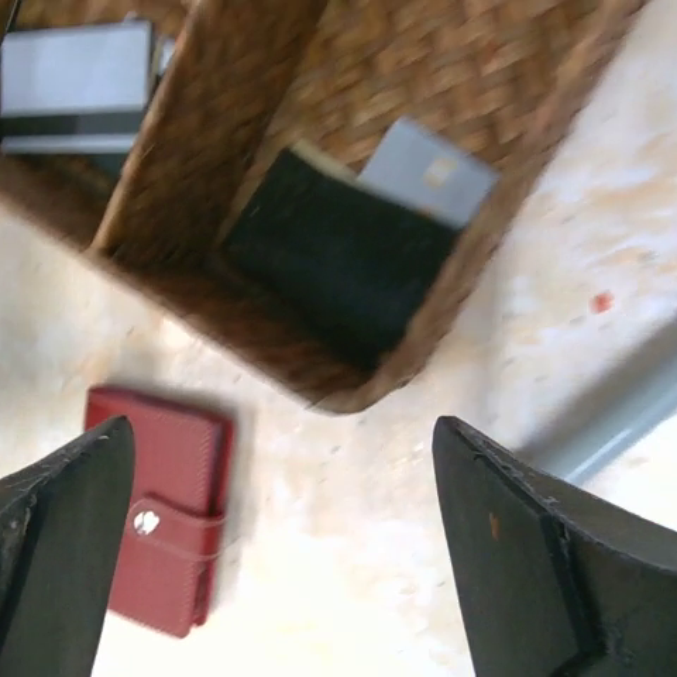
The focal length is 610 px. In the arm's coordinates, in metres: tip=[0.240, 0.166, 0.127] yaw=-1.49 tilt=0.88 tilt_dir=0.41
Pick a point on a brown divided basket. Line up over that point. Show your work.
Brown divided basket: pixel (292, 69)
Where the gripper would land: (337, 401)
Error right in the image ≈ -0.039 m
Error up in the image ≈ 0.129 m
Image right, in the arm's axes = (cos(yaw), sin(yaw)) = (cos(-1.49), sin(-1.49)) = (0.081, -0.997)
Image up, in the arm's axes = (-sin(yaw), cos(yaw)) = (0.997, 0.081)
Move = error right × image right + error up × image up = -0.039 × (0.081, -0.997) + 0.129 × (0.997, 0.081) = (0.125, 0.049) m
New position = tip + move = (0.240, 0.166) + (0.125, 0.049) = (0.365, 0.215) m
Distance to move = √(0.125² + 0.049²) = 0.134 m
Lined up before moving (within 0.02 m)? 0.134 ≥ 0.02, so no
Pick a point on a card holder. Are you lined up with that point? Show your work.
Card holder: pixel (164, 578)
Where the gripper would land: (337, 401)
Error right in the image ≈ -0.099 m
Error up in the image ≈ -0.096 m
Image right, in the arm's axes = (cos(yaw), sin(yaw)) = (cos(-1.49), sin(-1.49)) = (0.081, -0.997)
Image up, in the arm's axes = (-sin(yaw), cos(yaw)) = (0.997, 0.081)
Move = error right × image right + error up × image up = -0.099 × (0.081, -0.997) + (-0.096) × (0.997, 0.081) = (-0.104, 0.091) m
New position = tip + move = (0.240, 0.166) + (-0.104, 0.091) = (0.136, 0.257) m
Distance to move = √((-0.104)² + 0.091²) = 0.138 m
Lined up (within 0.02 m)? 0.138 ≥ 0.02, so no
